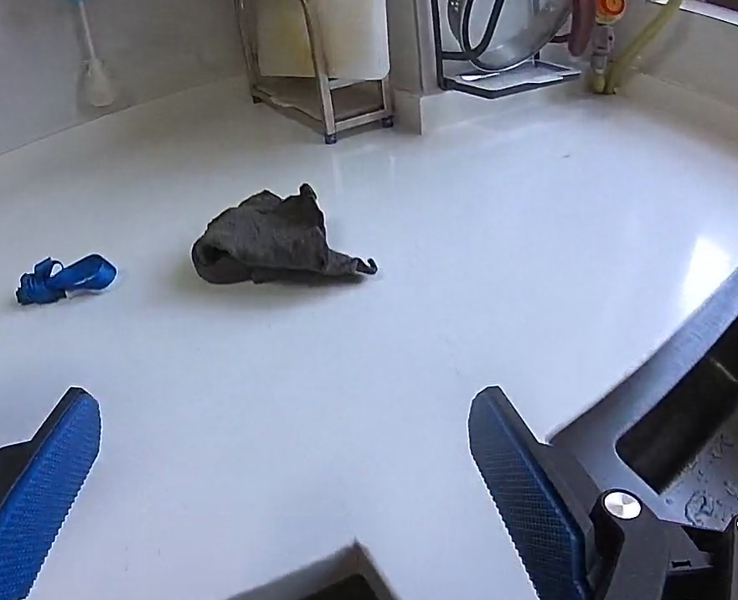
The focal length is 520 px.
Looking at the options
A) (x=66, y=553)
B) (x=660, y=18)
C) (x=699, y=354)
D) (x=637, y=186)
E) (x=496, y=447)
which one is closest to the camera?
(x=496, y=447)

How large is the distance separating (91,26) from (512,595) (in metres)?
0.67

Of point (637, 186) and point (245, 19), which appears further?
point (245, 19)

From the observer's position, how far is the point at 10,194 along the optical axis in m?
0.50

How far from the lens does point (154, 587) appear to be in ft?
0.56

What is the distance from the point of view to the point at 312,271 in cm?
33.5

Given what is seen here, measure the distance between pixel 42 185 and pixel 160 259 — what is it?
0.946ft

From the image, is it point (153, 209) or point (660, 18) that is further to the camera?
point (660, 18)

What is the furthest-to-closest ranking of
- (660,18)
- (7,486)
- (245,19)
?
(245,19) > (660,18) > (7,486)

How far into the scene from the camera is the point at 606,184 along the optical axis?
0.41 m

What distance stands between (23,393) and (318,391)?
178 millimetres

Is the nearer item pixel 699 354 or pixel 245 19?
pixel 699 354

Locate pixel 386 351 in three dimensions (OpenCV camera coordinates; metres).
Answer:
(0.010, 0.027, 0.274)

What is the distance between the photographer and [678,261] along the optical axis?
318 millimetres

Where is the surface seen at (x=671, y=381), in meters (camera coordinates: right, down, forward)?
(0.164, 0.045, 0.240)

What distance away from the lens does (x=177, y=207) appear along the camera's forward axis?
16.62 inches

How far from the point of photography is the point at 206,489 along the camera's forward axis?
8.25 inches

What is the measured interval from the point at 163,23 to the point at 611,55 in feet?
1.88

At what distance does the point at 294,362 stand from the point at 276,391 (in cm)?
2.2

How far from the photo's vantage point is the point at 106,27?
50.3 centimetres

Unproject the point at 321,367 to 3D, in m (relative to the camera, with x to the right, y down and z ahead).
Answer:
(-0.025, 0.035, 0.267)

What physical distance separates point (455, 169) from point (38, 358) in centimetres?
36.2

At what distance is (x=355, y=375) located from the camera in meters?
0.26
